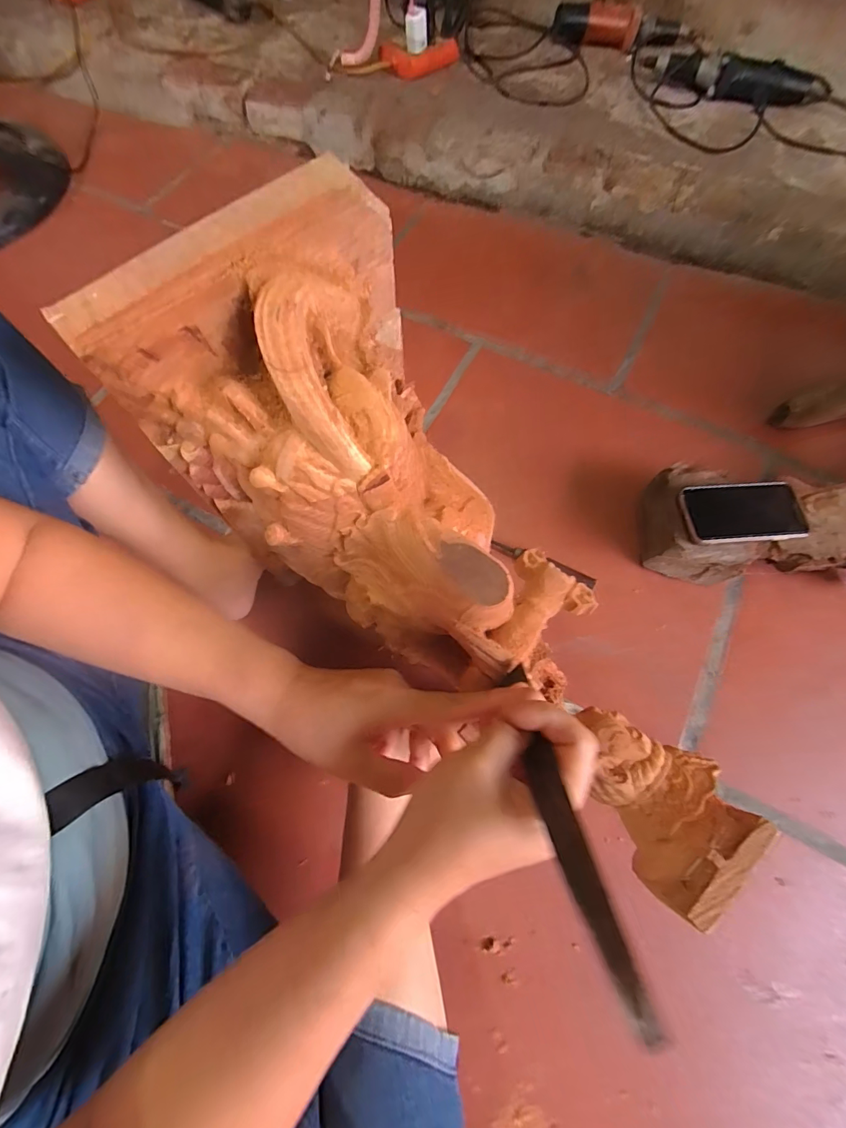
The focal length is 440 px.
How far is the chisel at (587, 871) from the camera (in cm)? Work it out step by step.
Opposite edges: (530, 735), (655, 1049)
Real span ≈ 15.8 cm
Apparent span = sqrt((655 - 530)^2 + (1049 - 735)^2) = 338 px
Distance = focal length * real span / apparent span = 440 * 15.8 / 338 = 20.6 cm
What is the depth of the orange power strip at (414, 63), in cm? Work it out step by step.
Opposite edges: (379, 59), (459, 54)
Real span ≈ 18.2 cm
Apparent span = sqrt((459 - 379)^2 + (59 - 54)^2) = 80 px
Distance = focal length * real span / apparent span = 440 * 18.2 / 80 = 100.1 cm
